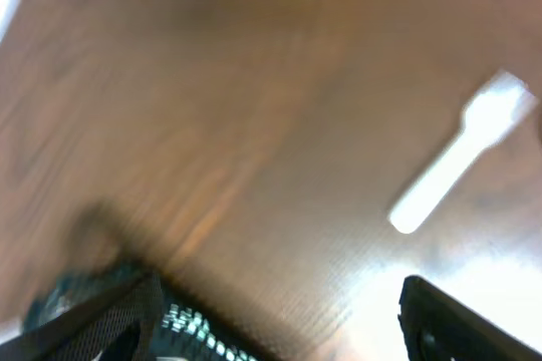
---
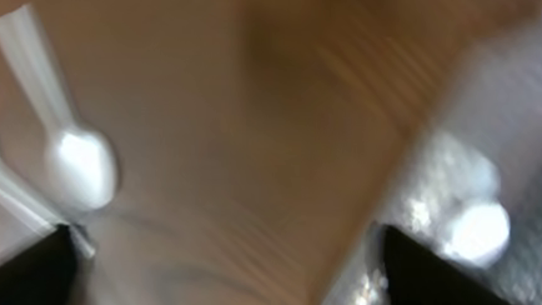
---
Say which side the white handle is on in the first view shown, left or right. right
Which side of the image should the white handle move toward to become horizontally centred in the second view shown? right
